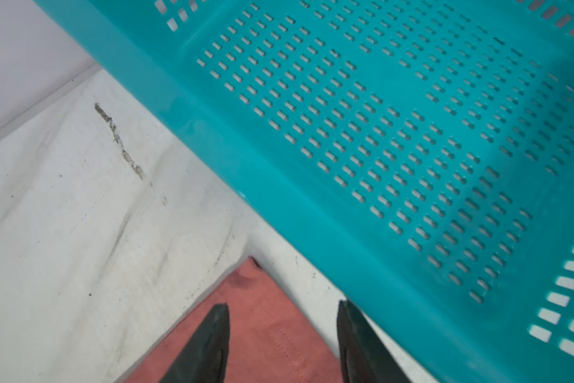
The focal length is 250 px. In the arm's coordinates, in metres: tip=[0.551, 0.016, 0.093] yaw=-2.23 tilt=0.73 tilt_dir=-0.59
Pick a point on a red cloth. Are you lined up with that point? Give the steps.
Red cloth: at (283, 366)
Spot straight below the gripper: (288, 289)
Gap right in the image ≈ -0.003 m
Gap up in the image ≈ -0.042 m
Image right, in the arm's axes = (cos(yaw), sin(yaw)) = (cos(-2.23), sin(-2.23)) = (-0.612, -0.790)
Image up, in the arm's axes = (-sin(yaw), cos(yaw)) = (0.790, -0.612)
Move = gap right * image right + gap up * image up = -0.003 * (-0.612, -0.790) + (-0.042) * (0.790, -0.612) = (-0.031, 0.028) m
Goal = tip + move = (0.551, 0.016) + (-0.031, 0.028) = (0.520, 0.044) m
Length of the move = sqrt((-0.031)^2 + 0.028^2) = 0.042 m
Lined up (within 0.02 m)? 0.042 >= 0.02, so no
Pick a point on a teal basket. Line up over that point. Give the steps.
Teal basket: at (411, 100)
Spot straight below the gripper: (288, 289)
Gap right in the image ≈ 0.091 m
Gap up in the image ≈ 0.124 m
Image right, in the arm's axes = (cos(yaw), sin(yaw)) = (cos(-2.23), sin(-2.23)) = (-0.612, -0.790)
Image up, in the arm's axes = (-sin(yaw), cos(yaw)) = (0.790, -0.612)
Move = gap right * image right + gap up * image up = 0.091 * (-0.612, -0.790) + 0.124 * (0.790, -0.612) = (0.042, -0.148) m
Goal = tip + move = (0.551, 0.016) + (0.042, -0.148) = (0.593, -0.132) m
Length of the move = sqrt(0.042^2 + (-0.148)^2) = 0.154 m
Lined up already (within 0.02 m)? 0.154 >= 0.02, so no
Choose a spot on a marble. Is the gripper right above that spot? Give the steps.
Marble: at (86, 230)
Spot straight below the gripper: (288, 289)
Gap right in the image ≈ -0.142 m
Gap up in the image ≈ 0.035 m
Image right, in the arm's axes = (cos(yaw), sin(yaw)) = (cos(-2.23), sin(-2.23)) = (-0.612, -0.790)
Image up, in the arm's axes = (-sin(yaw), cos(yaw)) = (0.790, -0.612)
Move = gap right * image right + gap up * image up = -0.142 * (-0.612, -0.790) + 0.035 * (0.790, -0.612) = (0.115, 0.091) m
Goal = tip + move = (0.551, 0.016) + (0.115, 0.091) = (0.666, 0.107) m
Length of the move = sqrt(0.115^2 + 0.091^2) = 0.147 m
Lined up (within 0.02 m)? 0.147 >= 0.02, so no
